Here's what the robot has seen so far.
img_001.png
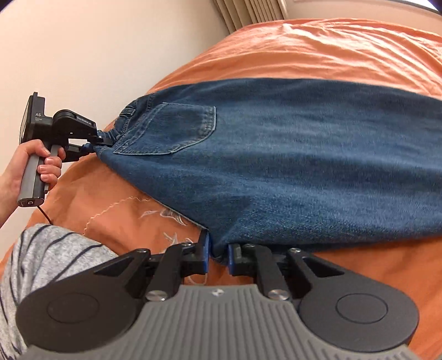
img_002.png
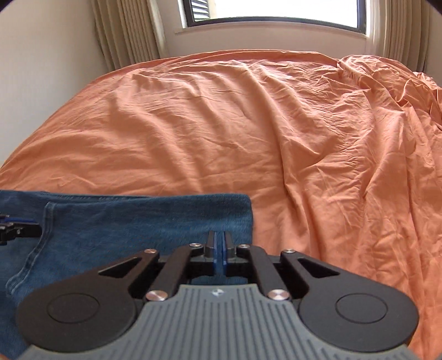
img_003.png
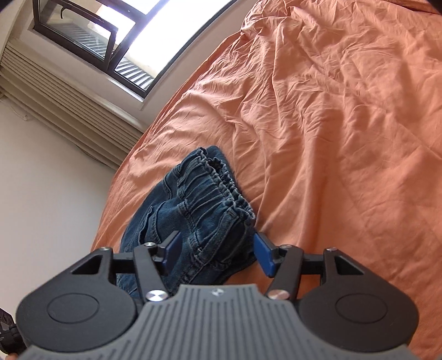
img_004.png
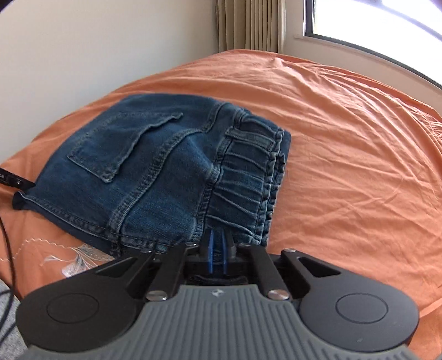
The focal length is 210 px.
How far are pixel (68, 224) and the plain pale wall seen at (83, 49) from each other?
About 945 millimetres, straight-line.
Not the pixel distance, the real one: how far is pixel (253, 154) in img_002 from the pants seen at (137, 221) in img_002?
Just about 169 millimetres.
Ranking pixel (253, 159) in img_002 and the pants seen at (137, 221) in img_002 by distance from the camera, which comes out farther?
Pixel (253, 159) in img_002, it's more distant.
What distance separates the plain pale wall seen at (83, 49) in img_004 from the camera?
623 millimetres from the camera.
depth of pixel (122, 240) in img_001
179 millimetres or so.
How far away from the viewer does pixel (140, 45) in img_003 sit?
Maybe 1400 millimetres.
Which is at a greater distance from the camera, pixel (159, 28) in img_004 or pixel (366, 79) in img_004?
Pixel (159, 28) in img_004, it's more distant.
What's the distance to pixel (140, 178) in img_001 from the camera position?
About 229 millimetres from the camera.
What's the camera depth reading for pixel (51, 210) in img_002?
That's 232 millimetres.
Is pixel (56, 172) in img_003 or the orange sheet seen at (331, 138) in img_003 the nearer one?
The orange sheet seen at (331, 138) in img_003 is in front.
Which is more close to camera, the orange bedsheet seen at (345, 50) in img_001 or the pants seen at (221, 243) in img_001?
The pants is nearer the lens.
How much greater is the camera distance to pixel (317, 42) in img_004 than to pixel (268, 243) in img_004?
Around 958 millimetres deeper.
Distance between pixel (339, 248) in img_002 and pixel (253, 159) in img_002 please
About 156 millimetres.
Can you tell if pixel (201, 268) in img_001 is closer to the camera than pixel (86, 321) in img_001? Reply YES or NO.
NO
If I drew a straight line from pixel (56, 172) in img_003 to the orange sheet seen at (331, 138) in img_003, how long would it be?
roughly 1799 millimetres
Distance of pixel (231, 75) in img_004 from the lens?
Estimated at 482 millimetres.
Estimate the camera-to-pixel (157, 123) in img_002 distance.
358 millimetres from the camera.
